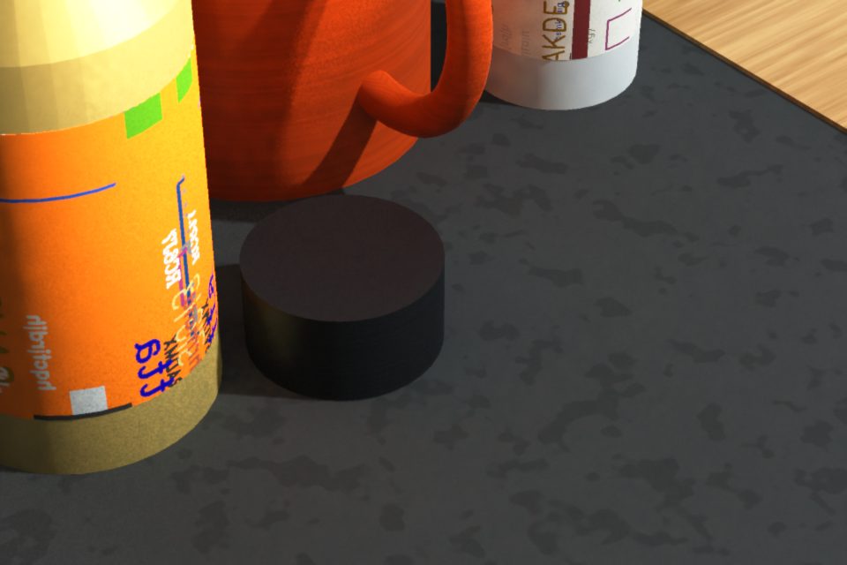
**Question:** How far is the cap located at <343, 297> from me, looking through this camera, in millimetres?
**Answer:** 408 millimeters.

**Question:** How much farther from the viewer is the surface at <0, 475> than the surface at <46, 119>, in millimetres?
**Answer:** by 53 millimeters

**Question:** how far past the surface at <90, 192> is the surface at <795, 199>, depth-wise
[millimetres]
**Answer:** Around 114 millimeters, I think.

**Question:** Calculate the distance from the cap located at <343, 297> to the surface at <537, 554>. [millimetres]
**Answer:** My estimate is 68 millimeters.

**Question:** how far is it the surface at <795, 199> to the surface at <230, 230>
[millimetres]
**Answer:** Looks like 135 millimeters.

